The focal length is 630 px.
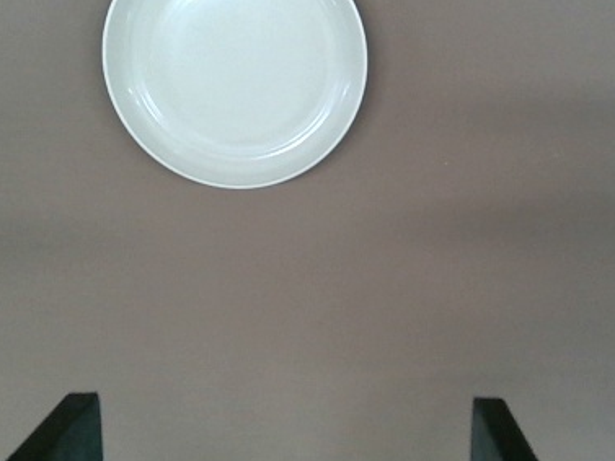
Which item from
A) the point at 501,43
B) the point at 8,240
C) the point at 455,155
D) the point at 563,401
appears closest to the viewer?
the point at 501,43

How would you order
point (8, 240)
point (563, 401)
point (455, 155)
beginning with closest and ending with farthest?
point (455, 155) → point (8, 240) → point (563, 401)

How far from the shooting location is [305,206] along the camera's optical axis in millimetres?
542

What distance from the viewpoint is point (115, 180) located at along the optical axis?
21.07 inches

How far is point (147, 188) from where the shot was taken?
1.764ft

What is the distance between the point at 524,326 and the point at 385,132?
230mm

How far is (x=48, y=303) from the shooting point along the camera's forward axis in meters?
0.583

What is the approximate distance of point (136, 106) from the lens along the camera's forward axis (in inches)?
19.38

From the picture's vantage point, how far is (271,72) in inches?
19.35

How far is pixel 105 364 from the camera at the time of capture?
0.608 meters

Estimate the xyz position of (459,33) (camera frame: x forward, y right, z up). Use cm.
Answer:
(48.2, 11.9, 15.6)

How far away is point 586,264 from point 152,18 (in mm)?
425

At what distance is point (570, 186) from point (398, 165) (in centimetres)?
15.0

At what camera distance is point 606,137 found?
51.4cm

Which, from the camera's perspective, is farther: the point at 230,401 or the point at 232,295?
the point at 230,401

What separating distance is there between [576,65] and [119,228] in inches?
15.95

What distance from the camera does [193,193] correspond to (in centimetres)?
53.8

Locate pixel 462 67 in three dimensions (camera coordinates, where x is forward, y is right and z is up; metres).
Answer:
(0.493, 0.124, 0.131)

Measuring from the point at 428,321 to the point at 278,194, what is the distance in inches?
7.25

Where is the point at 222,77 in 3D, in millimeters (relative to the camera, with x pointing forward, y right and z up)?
(493, -67, 121)

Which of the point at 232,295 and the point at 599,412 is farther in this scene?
the point at 599,412

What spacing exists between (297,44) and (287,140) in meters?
0.077

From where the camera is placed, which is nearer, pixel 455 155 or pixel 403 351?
pixel 455 155
